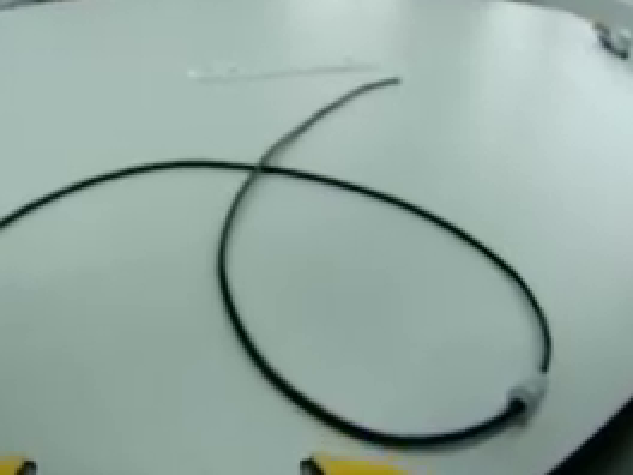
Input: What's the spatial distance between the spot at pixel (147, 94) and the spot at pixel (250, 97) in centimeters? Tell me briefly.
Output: Close to 12.6 centimetres.
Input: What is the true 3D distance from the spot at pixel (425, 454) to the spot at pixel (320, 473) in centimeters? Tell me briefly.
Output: Straight line: 19.3 centimetres.
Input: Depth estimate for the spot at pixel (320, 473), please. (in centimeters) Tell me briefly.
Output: Looks like 10.0 centimetres.
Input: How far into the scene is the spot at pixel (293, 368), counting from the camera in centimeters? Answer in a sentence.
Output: I'd say 30.0 centimetres.
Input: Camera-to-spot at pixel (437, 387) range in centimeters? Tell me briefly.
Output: Around 30.6 centimetres.
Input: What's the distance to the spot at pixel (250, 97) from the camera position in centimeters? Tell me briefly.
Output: About 59.9 centimetres from the camera.
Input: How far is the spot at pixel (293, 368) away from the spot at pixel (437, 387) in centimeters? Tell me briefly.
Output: Around 9.3 centimetres, point to point.
